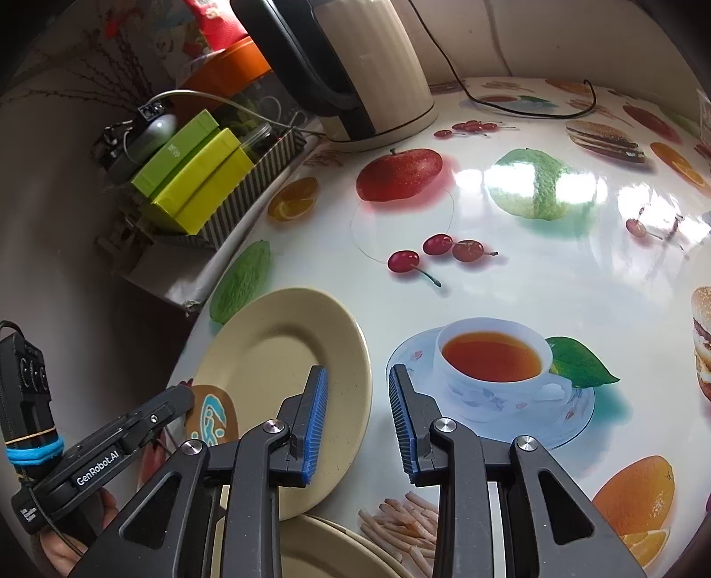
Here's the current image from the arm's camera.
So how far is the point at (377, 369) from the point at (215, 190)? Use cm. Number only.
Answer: 33.0
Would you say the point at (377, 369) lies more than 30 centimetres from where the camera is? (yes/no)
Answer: No.
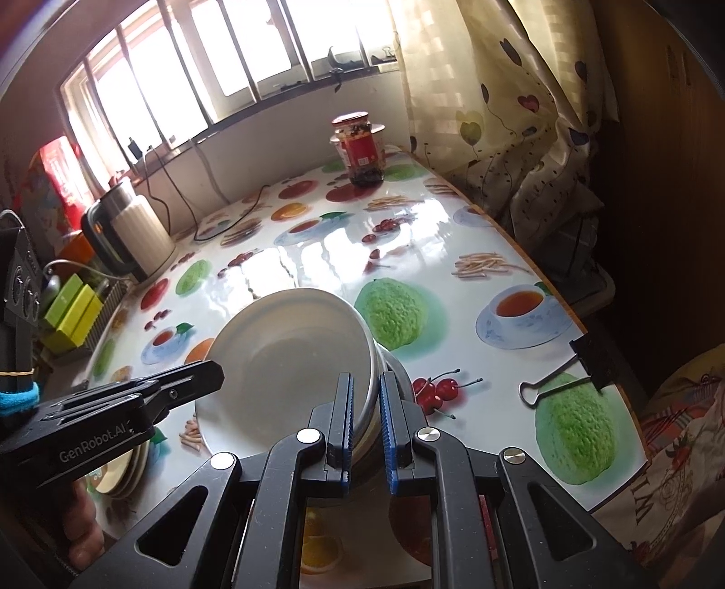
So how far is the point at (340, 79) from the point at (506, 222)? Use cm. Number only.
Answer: 50.6
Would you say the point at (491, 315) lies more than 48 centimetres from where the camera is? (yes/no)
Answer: No.
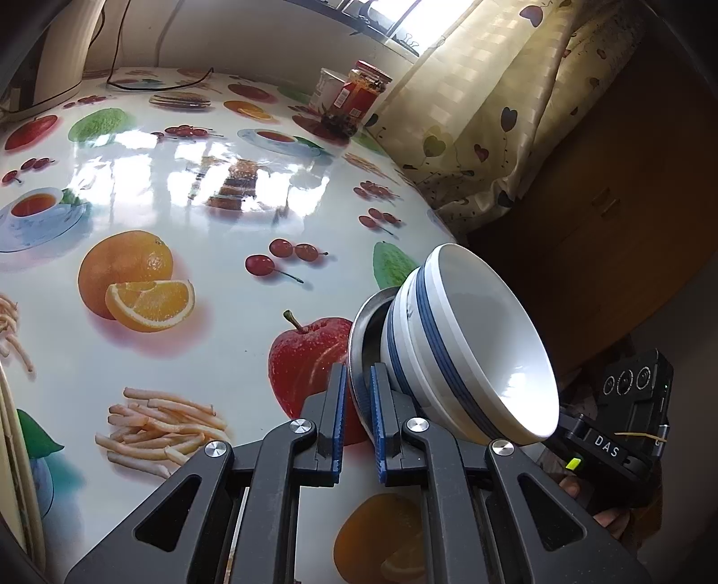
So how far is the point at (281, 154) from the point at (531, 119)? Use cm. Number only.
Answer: 52.0
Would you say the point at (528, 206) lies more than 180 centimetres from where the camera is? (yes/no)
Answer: No.
